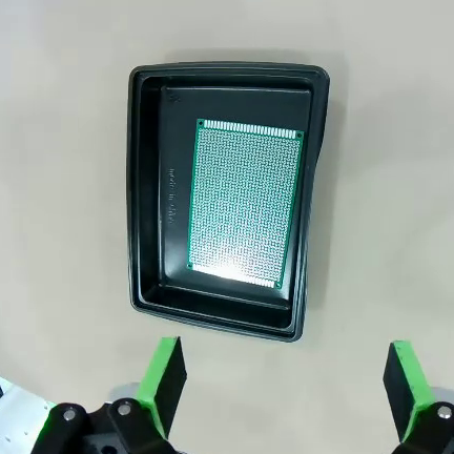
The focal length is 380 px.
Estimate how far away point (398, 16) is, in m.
0.213
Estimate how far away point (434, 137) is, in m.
0.233
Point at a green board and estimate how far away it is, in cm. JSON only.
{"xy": [245, 164], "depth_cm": 26.6}
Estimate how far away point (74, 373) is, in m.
0.384
